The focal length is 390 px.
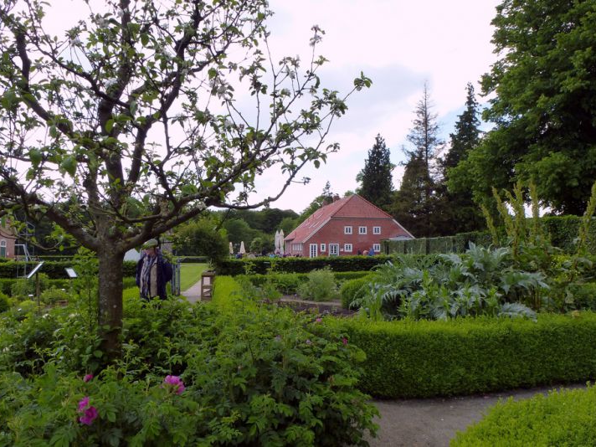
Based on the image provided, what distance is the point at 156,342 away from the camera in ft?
11.0

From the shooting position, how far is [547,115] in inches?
613

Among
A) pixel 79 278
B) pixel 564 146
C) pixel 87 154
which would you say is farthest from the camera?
pixel 564 146

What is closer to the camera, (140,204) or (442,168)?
(140,204)

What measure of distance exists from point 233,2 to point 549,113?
16003 millimetres

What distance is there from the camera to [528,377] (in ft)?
15.3

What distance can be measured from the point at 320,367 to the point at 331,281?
11457mm

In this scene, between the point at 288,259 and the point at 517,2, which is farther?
the point at 288,259

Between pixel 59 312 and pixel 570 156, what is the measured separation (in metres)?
16.8

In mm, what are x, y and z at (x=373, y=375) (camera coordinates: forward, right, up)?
(4515, 874, -1749)

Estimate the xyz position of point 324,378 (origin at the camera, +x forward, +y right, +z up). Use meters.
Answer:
(2.80, 0.19, -1.11)

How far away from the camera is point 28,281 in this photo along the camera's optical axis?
471 inches

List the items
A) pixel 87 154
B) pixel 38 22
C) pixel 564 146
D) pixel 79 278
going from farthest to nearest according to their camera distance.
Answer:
pixel 564 146 → pixel 79 278 → pixel 38 22 → pixel 87 154

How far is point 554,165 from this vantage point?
45.0ft

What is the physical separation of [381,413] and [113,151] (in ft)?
11.8

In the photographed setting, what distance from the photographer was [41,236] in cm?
389

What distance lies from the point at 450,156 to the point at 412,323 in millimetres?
35506

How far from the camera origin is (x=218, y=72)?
110 inches

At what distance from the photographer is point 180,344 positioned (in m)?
2.82

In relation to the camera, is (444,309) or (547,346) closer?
(547,346)

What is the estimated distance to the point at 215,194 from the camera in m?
2.70

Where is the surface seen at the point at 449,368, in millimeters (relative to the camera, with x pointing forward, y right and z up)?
(4519, 1752, -1684)

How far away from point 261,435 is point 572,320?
4603mm
